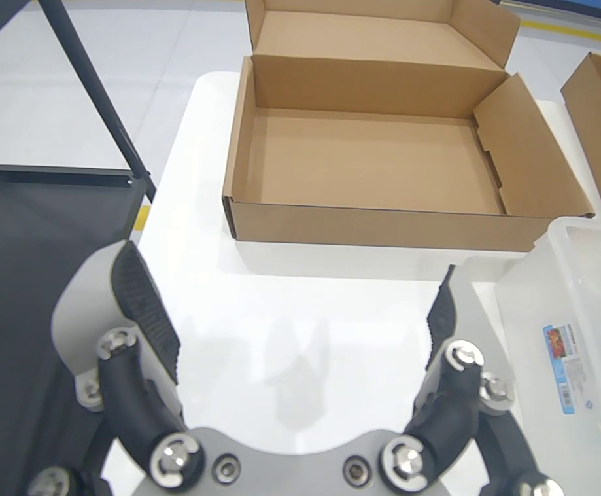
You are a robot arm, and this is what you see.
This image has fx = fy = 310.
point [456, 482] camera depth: 0.22m
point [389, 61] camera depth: 0.36m
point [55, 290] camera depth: 0.47m
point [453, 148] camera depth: 0.40m
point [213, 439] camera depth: 0.06m
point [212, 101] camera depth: 0.39m
